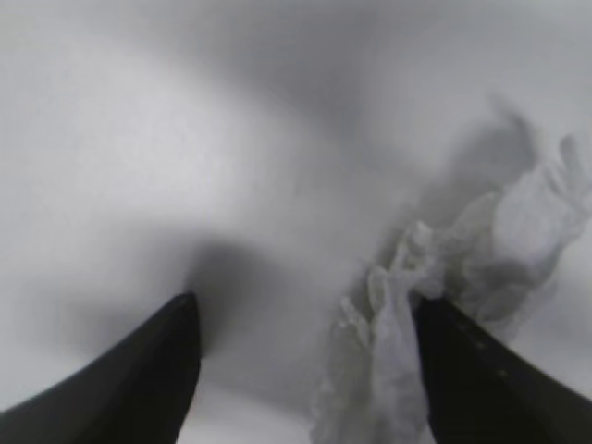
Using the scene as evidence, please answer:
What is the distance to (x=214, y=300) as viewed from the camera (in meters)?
0.136

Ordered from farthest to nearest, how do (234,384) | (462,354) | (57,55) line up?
(234,384) > (57,55) > (462,354)

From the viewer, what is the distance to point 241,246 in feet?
0.434

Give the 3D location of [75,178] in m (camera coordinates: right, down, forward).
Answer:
(-0.061, -0.008, 0.127)

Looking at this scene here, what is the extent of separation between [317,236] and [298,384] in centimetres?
4.8

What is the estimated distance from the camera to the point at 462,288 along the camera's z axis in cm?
12.7

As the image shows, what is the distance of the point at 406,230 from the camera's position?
134 mm

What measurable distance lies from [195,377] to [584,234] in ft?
0.396

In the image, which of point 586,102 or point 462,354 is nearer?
point 462,354

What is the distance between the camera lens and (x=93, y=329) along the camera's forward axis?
0.444ft

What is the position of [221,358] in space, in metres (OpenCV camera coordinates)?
(-0.023, 0.046, 0.140)

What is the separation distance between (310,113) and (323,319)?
0.062 meters

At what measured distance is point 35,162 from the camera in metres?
0.125

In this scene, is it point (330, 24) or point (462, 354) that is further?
point (330, 24)

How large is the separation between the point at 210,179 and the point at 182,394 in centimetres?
5.6

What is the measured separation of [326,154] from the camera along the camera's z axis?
12.9cm

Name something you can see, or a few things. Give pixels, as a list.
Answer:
- wad [513,232]

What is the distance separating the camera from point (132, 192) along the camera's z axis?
0.128m
